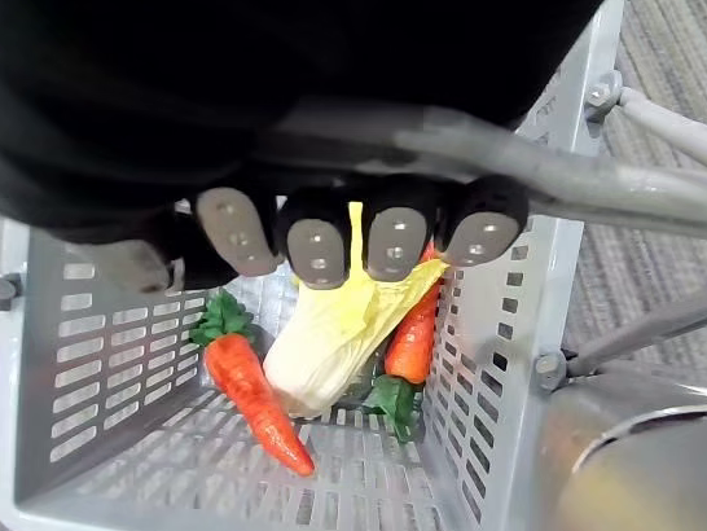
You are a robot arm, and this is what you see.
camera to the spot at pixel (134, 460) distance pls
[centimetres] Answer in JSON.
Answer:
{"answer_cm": 23.6}
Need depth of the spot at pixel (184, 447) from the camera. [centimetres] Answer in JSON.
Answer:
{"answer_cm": 25.9}
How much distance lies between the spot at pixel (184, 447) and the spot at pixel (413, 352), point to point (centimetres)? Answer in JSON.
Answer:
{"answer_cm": 20.1}
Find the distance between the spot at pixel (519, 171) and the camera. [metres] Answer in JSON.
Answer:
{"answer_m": 0.077}
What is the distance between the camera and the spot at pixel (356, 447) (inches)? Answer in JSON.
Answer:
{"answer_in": 11.2}
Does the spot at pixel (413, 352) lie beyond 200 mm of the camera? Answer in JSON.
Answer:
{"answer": true}
